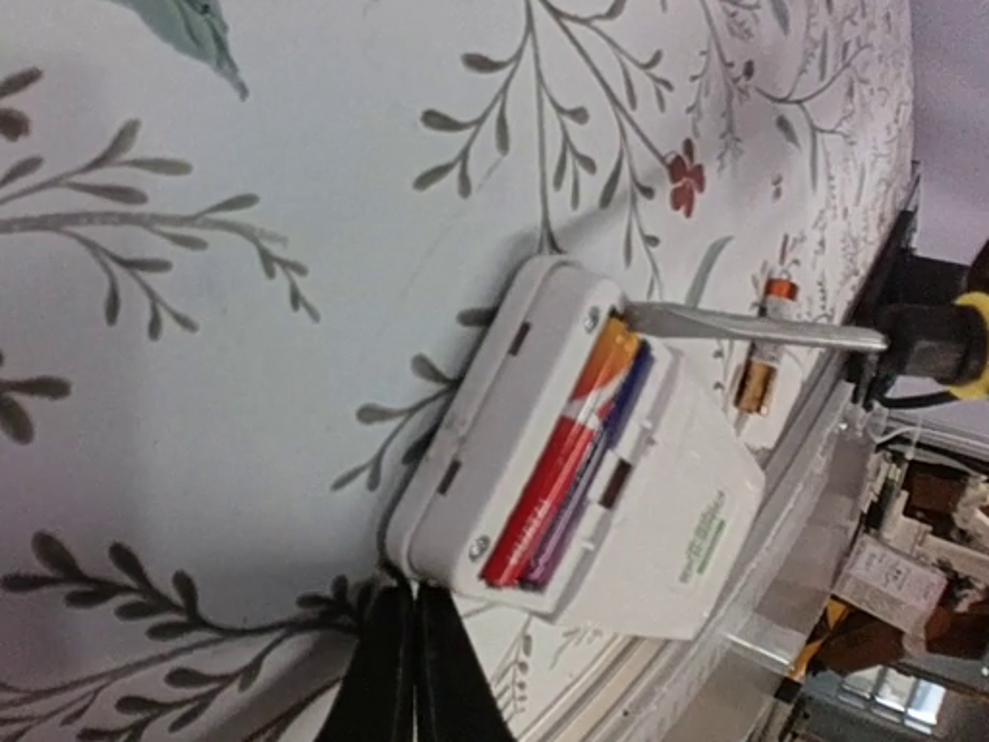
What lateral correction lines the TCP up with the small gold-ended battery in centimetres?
Right: 10.5 centimeters
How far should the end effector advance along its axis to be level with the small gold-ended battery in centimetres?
About 8.8 centimeters
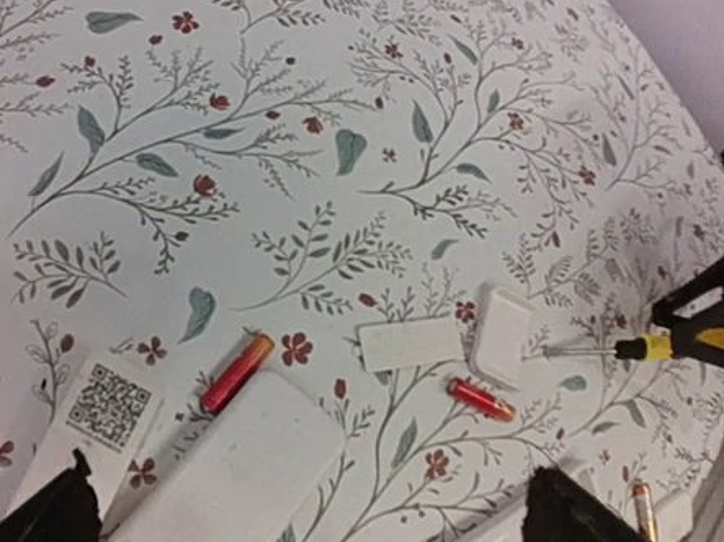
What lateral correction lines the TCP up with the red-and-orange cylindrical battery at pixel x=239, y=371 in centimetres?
Left: 3.2 centimeters
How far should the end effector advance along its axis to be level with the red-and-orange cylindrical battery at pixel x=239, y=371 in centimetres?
About 12.5 centimeters
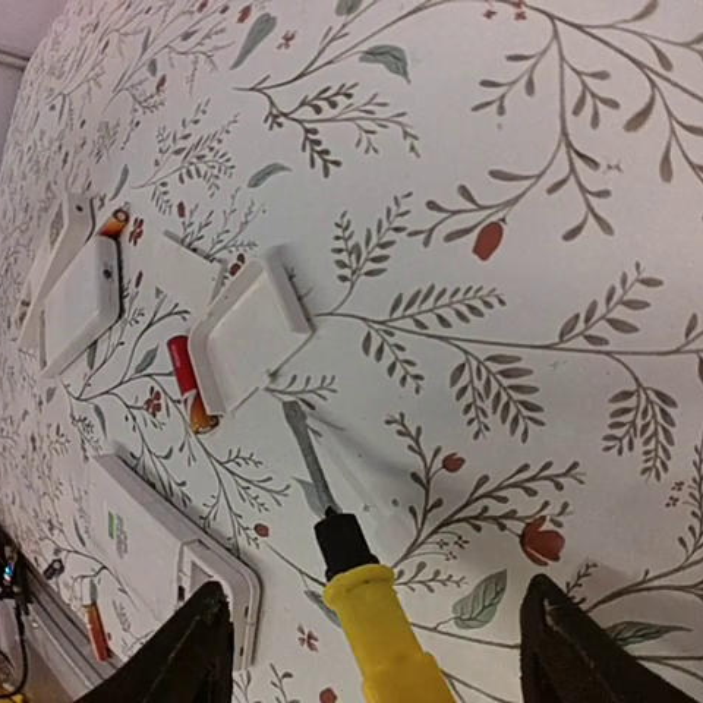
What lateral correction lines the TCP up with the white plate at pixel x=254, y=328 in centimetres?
Left: 4.3 centimeters
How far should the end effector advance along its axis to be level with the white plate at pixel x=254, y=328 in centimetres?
About 10.4 centimeters
